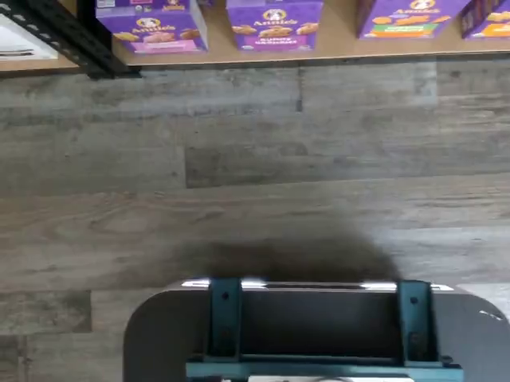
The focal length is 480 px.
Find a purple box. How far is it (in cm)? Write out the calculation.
Position in the image: (264, 24)
Edges: (232, 25), (318, 25)
Apparent size = 318 - 232 = 86 px
Real size ≈ 13.6 cm
Depth = focal length · real size / apparent size = 480 · 13.6 / 86 = 75.9 cm
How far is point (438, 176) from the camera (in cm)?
94.2
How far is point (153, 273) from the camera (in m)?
0.963
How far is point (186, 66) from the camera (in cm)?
96.9
